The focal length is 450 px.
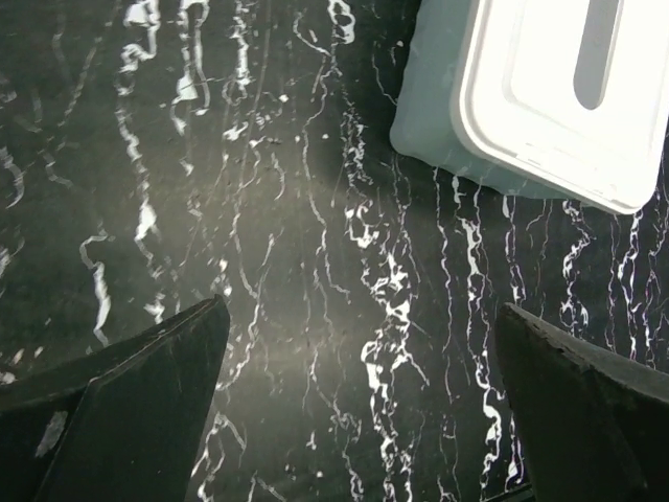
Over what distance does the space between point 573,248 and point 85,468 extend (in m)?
0.584

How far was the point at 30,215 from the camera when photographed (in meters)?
0.332

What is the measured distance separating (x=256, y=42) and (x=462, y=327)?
0.346 m

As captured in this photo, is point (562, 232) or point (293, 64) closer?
point (293, 64)

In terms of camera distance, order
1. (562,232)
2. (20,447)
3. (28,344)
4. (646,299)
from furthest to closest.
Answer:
1. (646,299)
2. (562,232)
3. (28,344)
4. (20,447)

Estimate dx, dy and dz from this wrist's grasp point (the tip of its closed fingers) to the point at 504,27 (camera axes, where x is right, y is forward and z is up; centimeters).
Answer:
(10.6, 14.6, 16.9)

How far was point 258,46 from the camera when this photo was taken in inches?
15.32

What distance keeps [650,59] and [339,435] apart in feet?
1.412

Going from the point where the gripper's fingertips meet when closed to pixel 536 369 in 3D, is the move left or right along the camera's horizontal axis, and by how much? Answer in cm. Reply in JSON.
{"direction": "right", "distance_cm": 4.3}

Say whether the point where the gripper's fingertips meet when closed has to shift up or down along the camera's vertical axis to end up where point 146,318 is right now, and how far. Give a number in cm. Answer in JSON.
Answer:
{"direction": "down", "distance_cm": 3.4}

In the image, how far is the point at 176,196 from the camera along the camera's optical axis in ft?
1.210

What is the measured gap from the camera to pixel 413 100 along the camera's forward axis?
40.2 cm

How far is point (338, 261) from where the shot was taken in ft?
1.394

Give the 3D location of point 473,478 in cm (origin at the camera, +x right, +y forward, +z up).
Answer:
(15.8, 50.0, -25.9)

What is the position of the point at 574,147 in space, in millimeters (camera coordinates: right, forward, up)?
(181, 328, 78)

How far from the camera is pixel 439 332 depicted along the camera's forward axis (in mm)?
473

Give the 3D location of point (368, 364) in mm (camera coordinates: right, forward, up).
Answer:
(34, 441, -111)

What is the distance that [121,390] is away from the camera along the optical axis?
0.292 feet

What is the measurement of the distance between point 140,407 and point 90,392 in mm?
19

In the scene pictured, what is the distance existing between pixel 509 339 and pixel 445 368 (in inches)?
14.50

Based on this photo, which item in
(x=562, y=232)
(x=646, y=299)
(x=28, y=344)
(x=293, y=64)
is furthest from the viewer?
(x=646, y=299)

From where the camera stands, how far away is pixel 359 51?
1.394 ft

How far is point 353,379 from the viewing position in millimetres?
436

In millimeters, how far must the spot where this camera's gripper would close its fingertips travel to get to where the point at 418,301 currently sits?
324

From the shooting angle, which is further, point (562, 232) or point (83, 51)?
point (562, 232)

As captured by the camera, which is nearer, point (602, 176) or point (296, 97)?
point (602, 176)

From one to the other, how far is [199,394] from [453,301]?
0.388 meters
